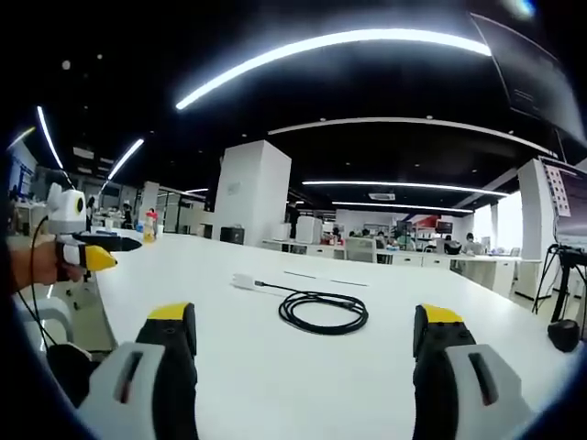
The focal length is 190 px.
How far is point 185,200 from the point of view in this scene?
19.154 feet

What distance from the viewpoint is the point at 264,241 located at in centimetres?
335.2

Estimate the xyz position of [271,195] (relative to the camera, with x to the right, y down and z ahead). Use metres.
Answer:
(-0.630, -0.543, 3.723)

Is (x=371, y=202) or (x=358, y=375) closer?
(x=358, y=375)

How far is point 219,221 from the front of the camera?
3.554 meters

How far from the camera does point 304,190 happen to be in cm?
591.8

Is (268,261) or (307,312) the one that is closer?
(307,312)

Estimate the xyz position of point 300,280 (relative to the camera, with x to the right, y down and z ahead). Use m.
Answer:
(-0.012, 0.176, 0.576)

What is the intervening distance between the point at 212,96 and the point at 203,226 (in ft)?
8.889

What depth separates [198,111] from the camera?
2.553 metres

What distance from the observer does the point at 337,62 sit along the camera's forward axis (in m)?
1.639

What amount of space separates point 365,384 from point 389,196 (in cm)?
576.7

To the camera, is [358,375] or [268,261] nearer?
[358,375]

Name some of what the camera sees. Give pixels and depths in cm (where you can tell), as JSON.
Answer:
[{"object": "adapter", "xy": [244, 280], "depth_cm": 42.6}, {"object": "bottle", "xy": [151, 225], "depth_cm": 84.3}, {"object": "cable coil", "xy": [324, 311]}]

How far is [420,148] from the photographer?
10.045ft

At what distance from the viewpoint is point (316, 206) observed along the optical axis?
5.751m

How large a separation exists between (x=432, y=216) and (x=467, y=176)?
2.161m

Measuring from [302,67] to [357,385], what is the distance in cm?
262.8
